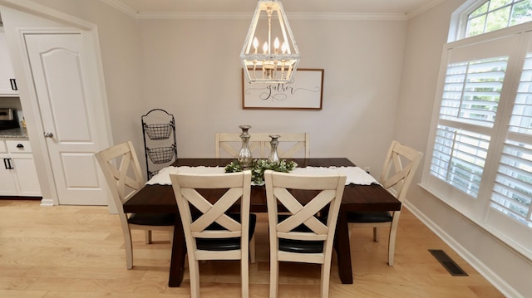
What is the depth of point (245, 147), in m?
2.020
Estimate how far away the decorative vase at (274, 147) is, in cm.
200.6
